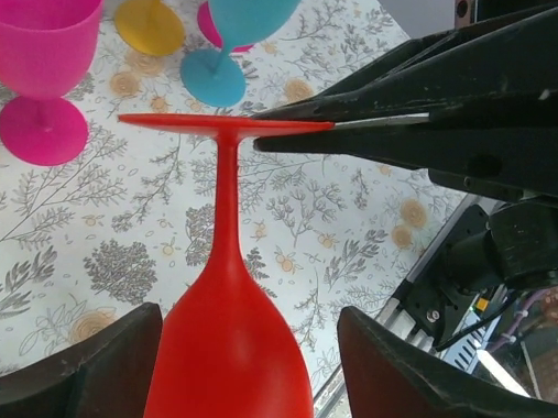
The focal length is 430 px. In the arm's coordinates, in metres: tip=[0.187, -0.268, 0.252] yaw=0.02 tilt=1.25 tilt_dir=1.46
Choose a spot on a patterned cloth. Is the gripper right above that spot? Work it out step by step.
Patterned cloth: pixel (15, 271)
Spot straight below the gripper: (233, 319)
Error right in the image ≈ -0.106 m
Error up in the image ≈ 0.075 m
Image right, in the arm's axes = (cos(yaw), sin(yaw)) = (cos(0.02), sin(0.02)) = (1.000, 0.020)
Image up, in the arm's axes = (-sin(yaw), cos(yaw)) = (-0.020, 1.000)
Move = error right × image right + error up × image up = -0.106 × (1.000, 0.020) + 0.075 × (-0.020, 1.000) = (-0.107, 0.073) m
New position = tip + move = (0.187, -0.268) + (-0.107, 0.073) = (0.080, -0.195) m
Distance to move = √((-0.107)² + 0.073²) = 0.130 m
Lined up (within 0.02 m)? 0.130 ≥ 0.02, so no
